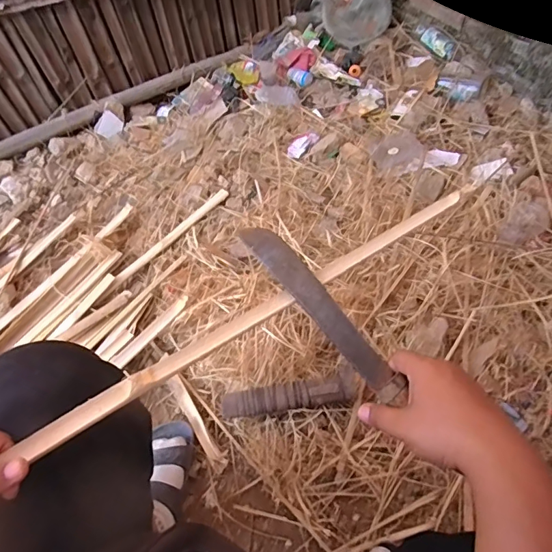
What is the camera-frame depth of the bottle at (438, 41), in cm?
132.1
